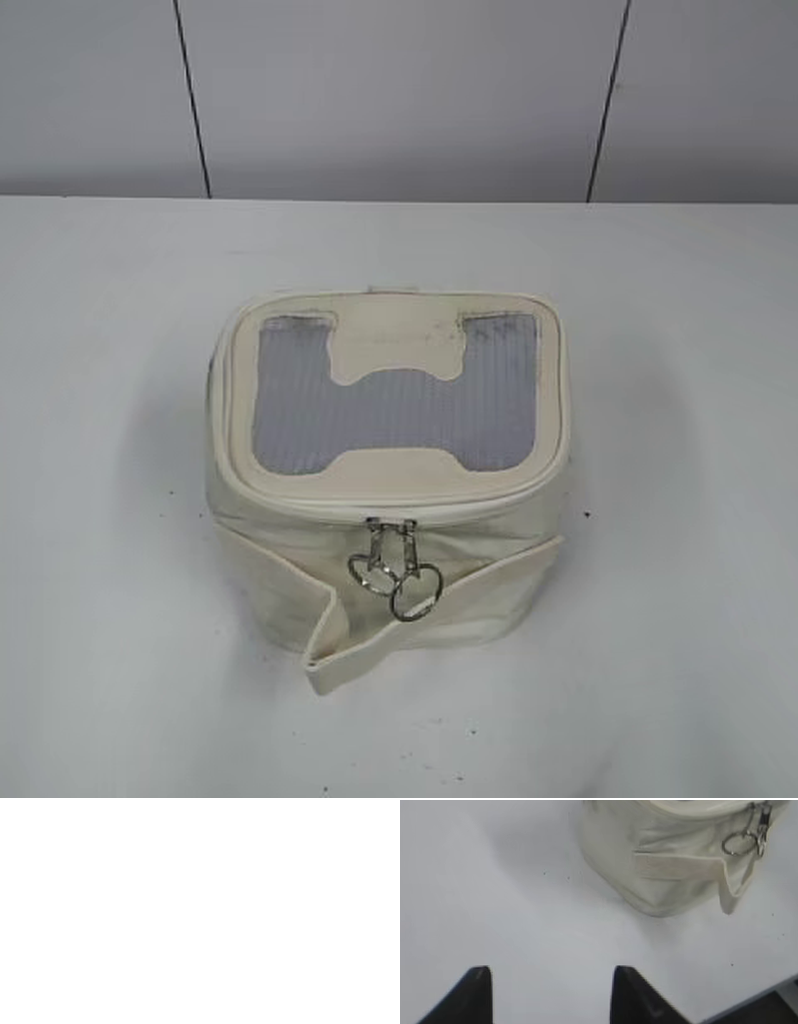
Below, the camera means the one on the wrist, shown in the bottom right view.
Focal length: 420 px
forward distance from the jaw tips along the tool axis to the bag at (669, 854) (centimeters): 26.3
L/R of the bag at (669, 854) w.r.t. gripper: right
